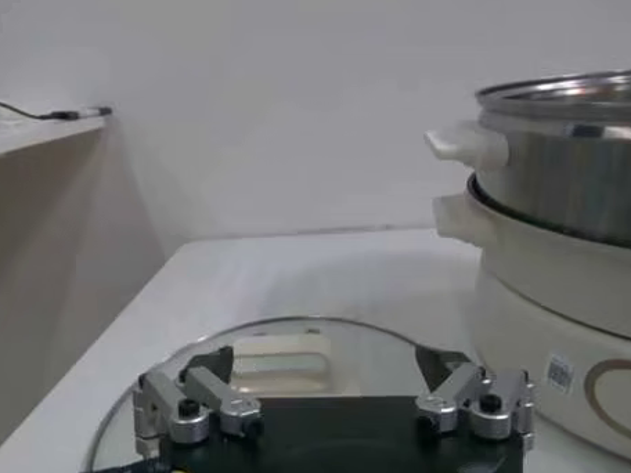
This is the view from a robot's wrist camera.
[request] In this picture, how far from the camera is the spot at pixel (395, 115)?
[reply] 0.671 m
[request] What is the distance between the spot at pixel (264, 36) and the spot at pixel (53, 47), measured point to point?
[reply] 0.315 m
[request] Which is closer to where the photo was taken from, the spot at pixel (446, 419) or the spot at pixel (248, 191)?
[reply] the spot at pixel (446, 419)
